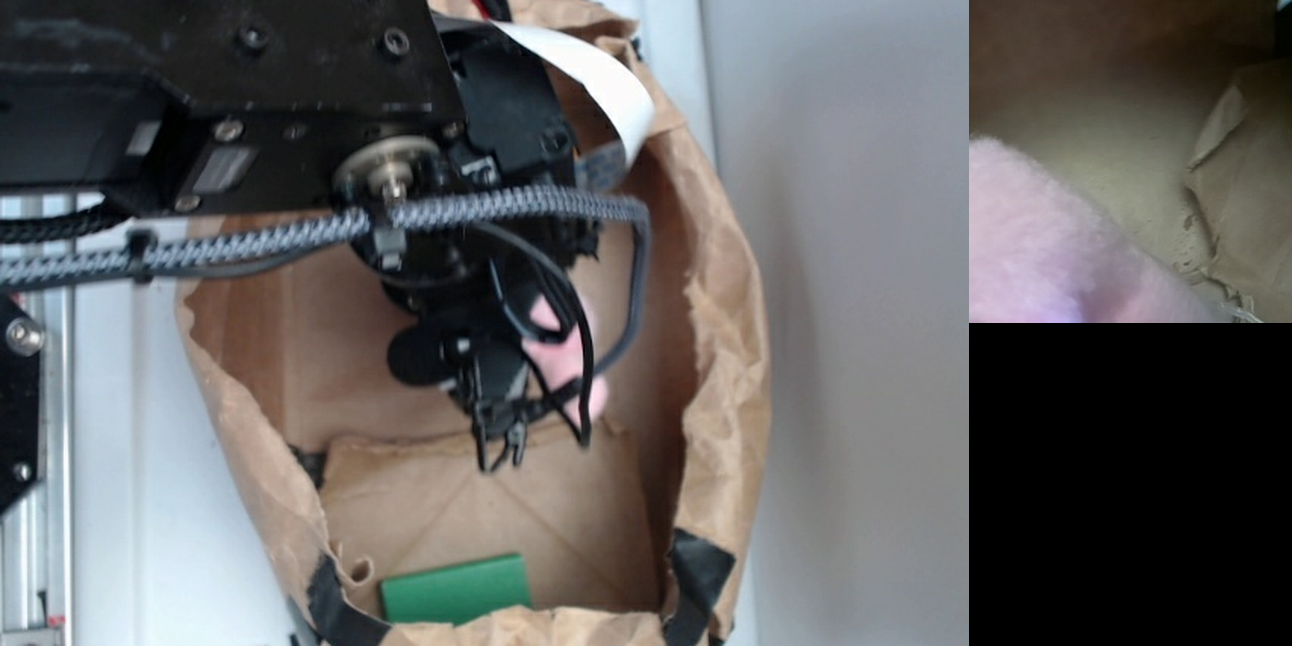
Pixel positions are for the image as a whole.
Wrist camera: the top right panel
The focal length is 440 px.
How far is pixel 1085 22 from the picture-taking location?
0.15 metres

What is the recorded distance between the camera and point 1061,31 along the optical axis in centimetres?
15.0

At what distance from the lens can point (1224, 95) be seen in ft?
0.57

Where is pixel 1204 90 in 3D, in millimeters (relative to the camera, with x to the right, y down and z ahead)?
(26, -26, 173)

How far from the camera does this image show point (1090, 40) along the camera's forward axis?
157 millimetres

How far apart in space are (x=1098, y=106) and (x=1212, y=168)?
0.152 ft

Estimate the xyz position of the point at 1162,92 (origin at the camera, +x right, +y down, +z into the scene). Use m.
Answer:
(0.011, -0.025, 0.172)

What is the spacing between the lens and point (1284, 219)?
0.16 metres

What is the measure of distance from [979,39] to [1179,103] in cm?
7.5

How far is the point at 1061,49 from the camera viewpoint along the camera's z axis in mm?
157

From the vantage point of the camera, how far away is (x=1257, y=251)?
0.16 m

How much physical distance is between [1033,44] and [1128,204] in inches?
2.55

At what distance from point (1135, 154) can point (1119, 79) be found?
28mm

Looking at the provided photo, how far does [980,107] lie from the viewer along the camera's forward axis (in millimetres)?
160
